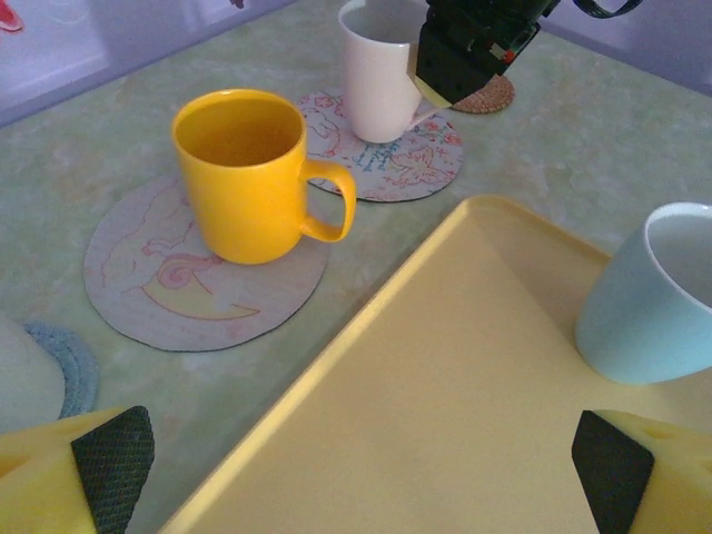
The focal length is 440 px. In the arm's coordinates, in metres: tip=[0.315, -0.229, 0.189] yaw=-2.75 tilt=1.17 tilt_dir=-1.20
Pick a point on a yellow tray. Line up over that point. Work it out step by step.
Yellow tray: at (431, 422)
Where the gripper would land: (339, 521)
Gap right in the picture: about 0.053 m
Gap up in the picture: about 0.055 m
Picture right, in the arm's axes = (cos(yaw), sin(yaw)) = (cos(-2.75), sin(-2.75)) = (-0.924, -0.382)
Picture up, in the arm's axes = (-sin(yaw), cos(yaw)) = (0.382, -0.924)
Move = gap right * picture right + gap up * picture up = 0.053 * (-0.924, -0.382) + 0.055 * (0.382, -0.924) = (-0.028, -0.071) m
Target = tip + move = (0.315, -0.229) + (-0.028, -0.071) = (0.287, -0.300) m
Length of the move = sqrt((-0.028)^2 + (-0.071)^2) = 0.076 m
Lined up before moving (within 0.02 m)? 0.076 >= 0.02, so no
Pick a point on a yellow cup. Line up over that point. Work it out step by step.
Yellow cup: at (238, 138)
Where the gripper would land: (339, 521)
Gap right in the picture: about -0.084 m
Gap up in the picture: about 0.223 m
Picture right, in the arm's axes = (cos(yaw), sin(yaw)) = (cos(-2.75), sin(-2.75)) = (-0.924, -0.382)
Picture up, in the arm's axes = (-sin(yaw), cos(yaw)) = (0.382, -0.924)
Move = gap right * picture right + gap up * picture up = -0.084 * (-0.924, -0.382) + 0.223 * (0.382, -0.924) = (0.163, -0.174) m
Target = tip + move = (0.315, -0.229) + (0.163, -0.174) = (0.478, -0.403) m
Length of the move = sqrt(0.163^2 + (-0.174)^2) = 0.238 m
Lined up before moving (within 0.02 m)? 0.238 >= 0.02, so no
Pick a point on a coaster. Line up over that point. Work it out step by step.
Coaster: at (157, 284)
Where the gripper would land: (339, 521)
Gap right in the picture: about -0.137 m
Gap up in the picture: about 0.143 m
Picture right, in the arm's axes = (cos(yaw), sin(yaw)) = (cos(-2.75), sin(-2.75)) = (-0.924, -0.382)
Picture up, in the arm's axes = (-sin(yaw), cos(yaw)) = (0.382, -0.924)
Move = gap right * picture right + gap up * picture up = -0.137 * (-0.924, -0.382) + 0.143 * (0.382, -0.924) = (0.181, -0.080) m
Target = tip + move = (0.315, -0.229) + (0.181, -0.080) = (0.496, -0.309) m
Length of the move = sqrt(0.181^2 + (-0.080)^2) = 0.198 m
Lined up before moving (within 0.02 m)? 0.198 >= 0.02, so no
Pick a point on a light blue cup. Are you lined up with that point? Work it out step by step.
Light blue cup: at (643, 323)
Where the gripper would land: (339, 521)
Gap right in the picture: about 0.161 m
Gap up in the picture: about 0.091 m
Picture right, in the arm's axes = (cos(yaw), sin(yaw)) = (cos(-2.75), sin(-2.75)) = (-0.924, -0.382)
Picture up, in the arm's axes = (-sin(yaw), cos(yaw)) = (0.382, -0.924)
Move = gap right * picture right + gap up * picture up = 0.161 * (-0.924, -0.382) + 0.091 * (0.382, -0.924) = (-0.114, -0.146) m
Target = tip + move = (0.315, -0.229) + (-0.114, -0.146) = (0.201, -0.375) m
Length of the move = sqrt((-0.114)^2 + (-0.146)^2) = 0.185 m
Lined up (within 0.02 m)? 0.185 >= 0.02, so no
